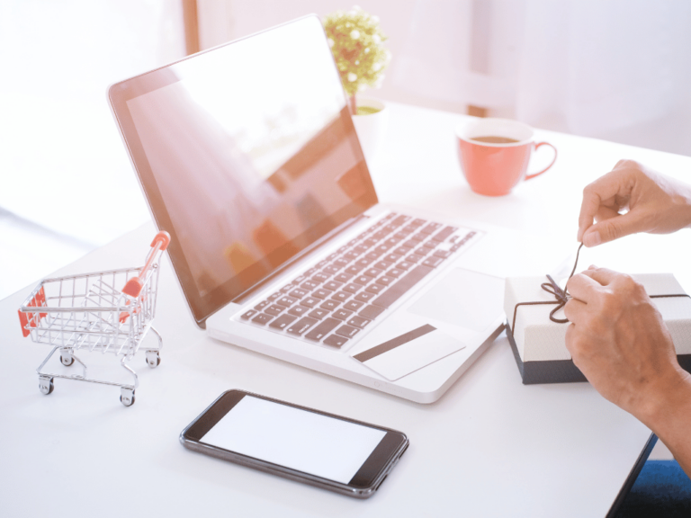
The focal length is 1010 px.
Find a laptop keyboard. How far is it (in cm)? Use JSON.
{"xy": [358, 280], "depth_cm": 83.8}
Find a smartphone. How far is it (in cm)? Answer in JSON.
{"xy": [297, 442], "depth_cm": 67.1}
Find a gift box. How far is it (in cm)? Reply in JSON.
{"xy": [551, 334], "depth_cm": 71.2}
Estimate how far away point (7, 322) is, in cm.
80.3
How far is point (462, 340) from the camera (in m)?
0.765
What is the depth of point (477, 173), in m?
1.031
